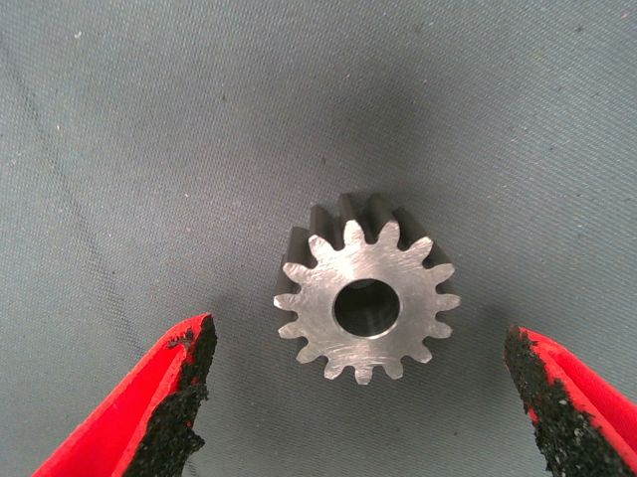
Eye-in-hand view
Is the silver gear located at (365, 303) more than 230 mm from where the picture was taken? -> no
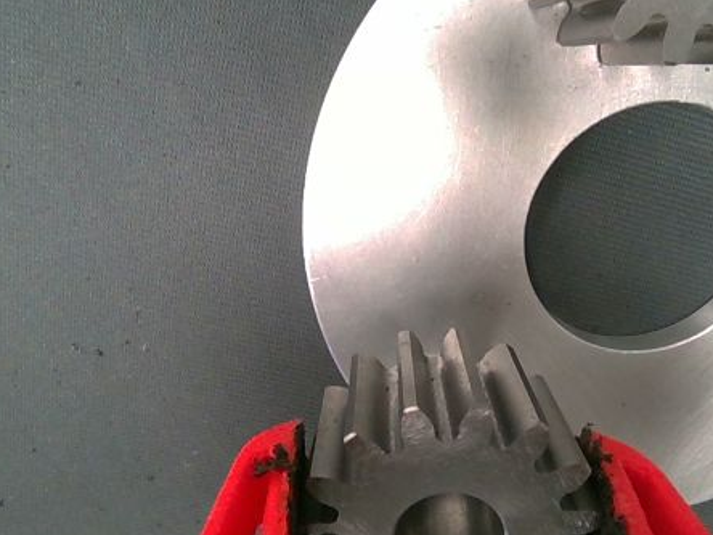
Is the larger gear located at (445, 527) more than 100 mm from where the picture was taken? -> no
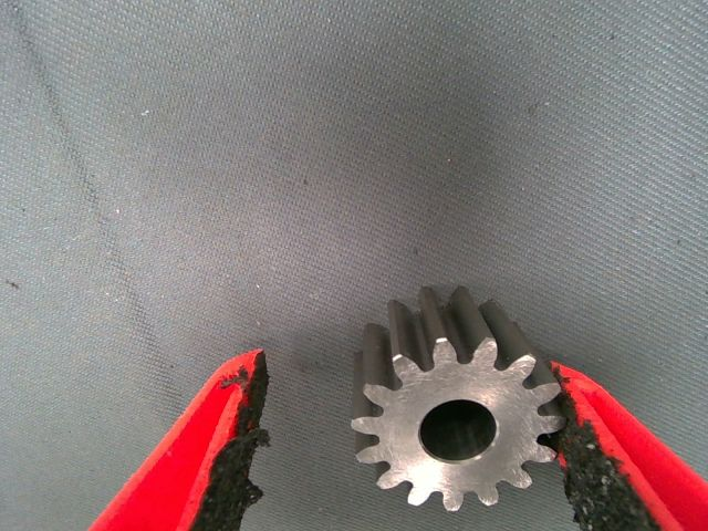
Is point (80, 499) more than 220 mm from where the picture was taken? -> no
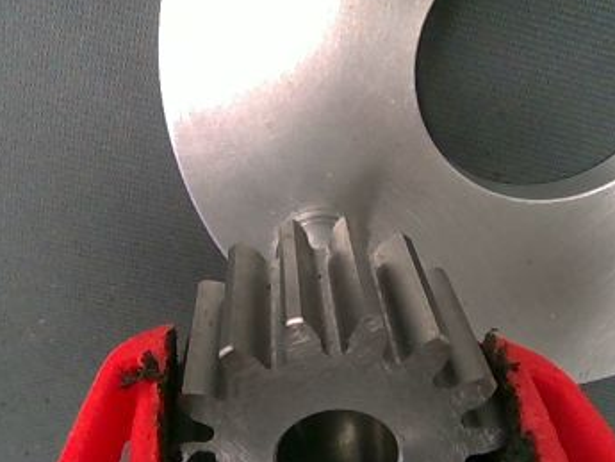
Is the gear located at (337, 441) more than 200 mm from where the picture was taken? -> no
